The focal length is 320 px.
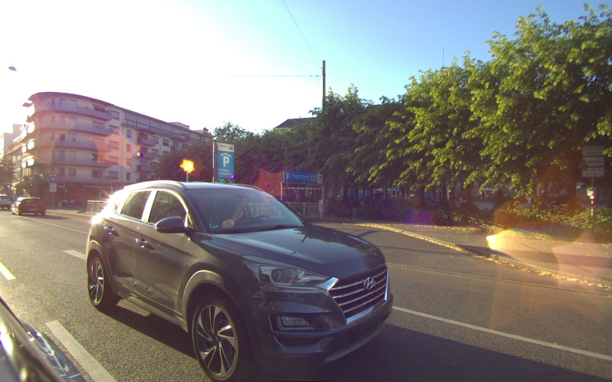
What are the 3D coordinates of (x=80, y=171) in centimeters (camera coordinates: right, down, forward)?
(-3762, -304, 5416)

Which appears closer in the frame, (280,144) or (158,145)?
(280,144)

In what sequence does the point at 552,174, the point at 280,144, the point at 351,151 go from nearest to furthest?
the point at 552,174
the point at 351,151
the point at 280,144

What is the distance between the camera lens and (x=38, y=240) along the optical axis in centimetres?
1090

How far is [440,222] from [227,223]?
1348 centimetres

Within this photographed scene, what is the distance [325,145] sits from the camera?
20709 mm

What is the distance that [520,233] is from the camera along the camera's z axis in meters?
12.2

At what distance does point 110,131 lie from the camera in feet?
191

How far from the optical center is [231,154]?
15.8 meters

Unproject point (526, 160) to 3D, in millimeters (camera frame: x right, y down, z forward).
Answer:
(8583, -1099, 12110)

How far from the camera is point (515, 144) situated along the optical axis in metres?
11.7

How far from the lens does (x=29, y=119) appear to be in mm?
57971

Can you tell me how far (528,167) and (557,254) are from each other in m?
4.69

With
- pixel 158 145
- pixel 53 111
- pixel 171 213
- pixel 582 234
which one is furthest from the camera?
pixel 158 145

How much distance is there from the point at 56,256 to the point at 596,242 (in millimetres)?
15440

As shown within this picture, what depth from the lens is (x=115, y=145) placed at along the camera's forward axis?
61.1 meters

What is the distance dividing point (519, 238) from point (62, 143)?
62502 millimetres

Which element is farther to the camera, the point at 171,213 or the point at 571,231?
the point at 571,231

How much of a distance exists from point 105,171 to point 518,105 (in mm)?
64202

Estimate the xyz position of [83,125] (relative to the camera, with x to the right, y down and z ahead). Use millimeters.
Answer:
(-37432, -10767, 54559)

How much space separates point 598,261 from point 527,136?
5.50m

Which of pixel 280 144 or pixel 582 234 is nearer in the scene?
pixel 582 234

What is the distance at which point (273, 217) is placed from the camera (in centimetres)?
425
